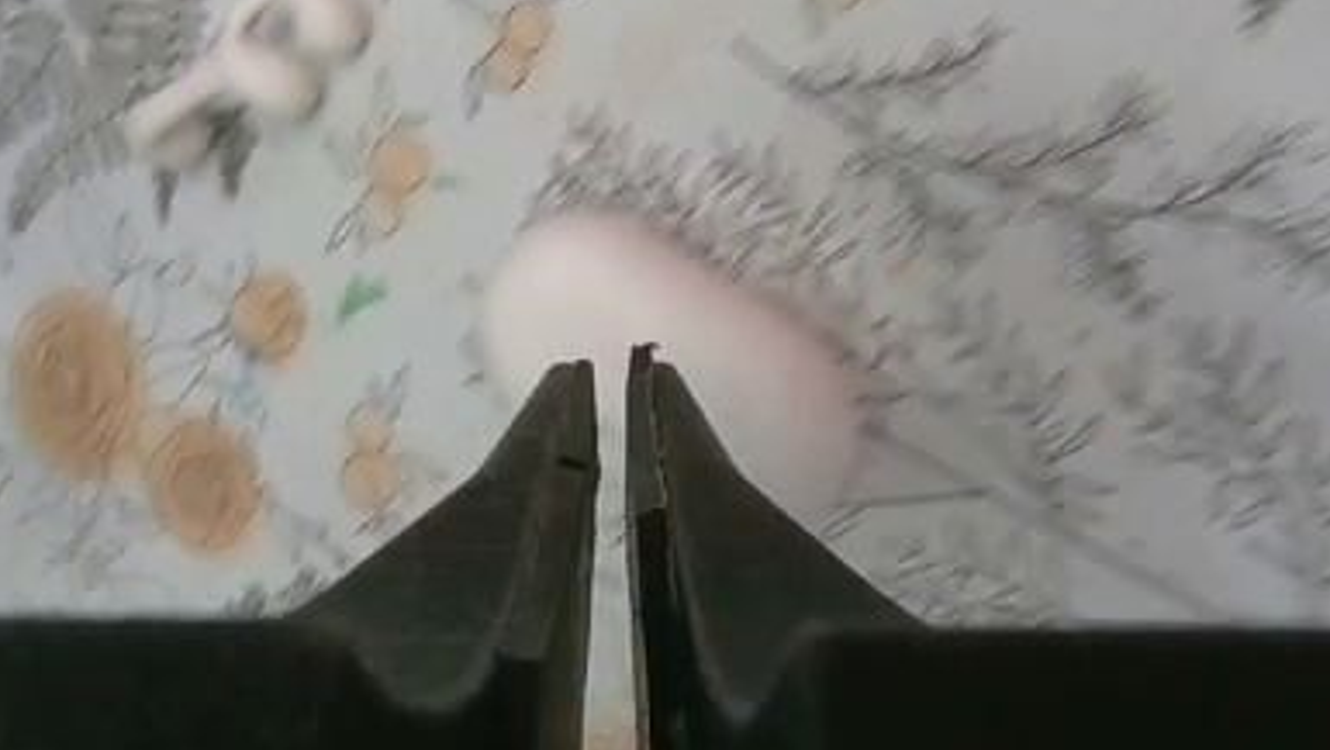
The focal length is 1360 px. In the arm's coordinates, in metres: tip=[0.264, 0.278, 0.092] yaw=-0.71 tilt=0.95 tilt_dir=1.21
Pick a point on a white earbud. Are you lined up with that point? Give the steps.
White earbud: at (250, 74)
Going straight down, the gripper lands at: (828, 337)
Gap right in the picture ≈ -0.106 m
Gap up in the picture ≈ 0.046 m
Picture right, in the arm's axes = (cos(yaw), sin(yaw)) = (cos(-0.71), sin(-0.71)) = (0.758, -0.652)
Picture up, in the arm's axes = (-sin(yaw), cos(yaw)) = (0.652, 0.758)
Move = gap right × picture right + gap up × picture up = -0.106 × (0.758, -0.652) + 0.046 × (0.652, 0.758) = (-0.050, 0.104) m
New position = tip + move = (0.264, 0.278) + (-0.050, 0.104) = (0.214, 0.382) m
Distance to move = √((-0.050)² + 0.104²) = 0.115 m
Lined up (within 0.02 m)? 0.115 ≥ 0.02, so no
